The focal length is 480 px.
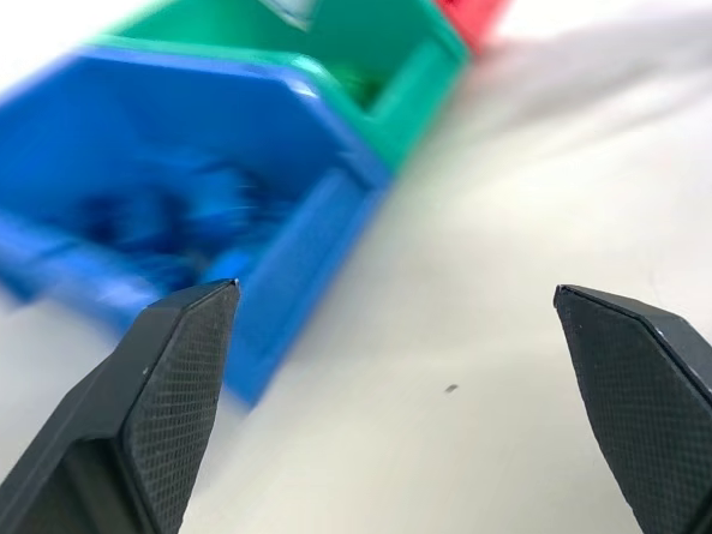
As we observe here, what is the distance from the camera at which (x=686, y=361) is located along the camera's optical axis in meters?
0.064

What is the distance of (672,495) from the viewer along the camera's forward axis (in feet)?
0.210

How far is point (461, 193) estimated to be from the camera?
0.797 feet

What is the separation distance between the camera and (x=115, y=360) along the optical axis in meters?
0.066

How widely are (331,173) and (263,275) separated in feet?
0.189

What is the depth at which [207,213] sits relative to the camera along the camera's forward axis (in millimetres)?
225

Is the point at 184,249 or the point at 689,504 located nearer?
the point at 689,504

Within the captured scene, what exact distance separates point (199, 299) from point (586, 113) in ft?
0.883

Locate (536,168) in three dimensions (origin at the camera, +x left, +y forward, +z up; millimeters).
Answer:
(-95, 247, 52)

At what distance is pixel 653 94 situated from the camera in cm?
27.6

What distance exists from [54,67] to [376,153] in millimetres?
153

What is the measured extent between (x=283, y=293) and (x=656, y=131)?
0.729 feet

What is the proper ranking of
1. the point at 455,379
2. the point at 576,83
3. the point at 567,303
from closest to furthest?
the point at 567,303 → the point at 455,379 → the point at 576,83

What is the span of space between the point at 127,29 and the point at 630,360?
10.81 inches

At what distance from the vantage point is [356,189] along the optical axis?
204 mm

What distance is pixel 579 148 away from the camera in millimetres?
254

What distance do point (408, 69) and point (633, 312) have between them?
205 mm

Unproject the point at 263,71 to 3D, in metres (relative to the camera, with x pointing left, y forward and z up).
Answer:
(0.037, 0.192, 0.080)

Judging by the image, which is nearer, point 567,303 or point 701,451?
point 701,451

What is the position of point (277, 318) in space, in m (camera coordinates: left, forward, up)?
(0.028, 0.170, -0.018)

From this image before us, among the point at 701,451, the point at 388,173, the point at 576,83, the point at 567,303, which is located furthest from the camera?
the point at 576,83

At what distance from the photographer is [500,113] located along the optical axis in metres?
0.285

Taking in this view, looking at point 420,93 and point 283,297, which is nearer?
point 283,297
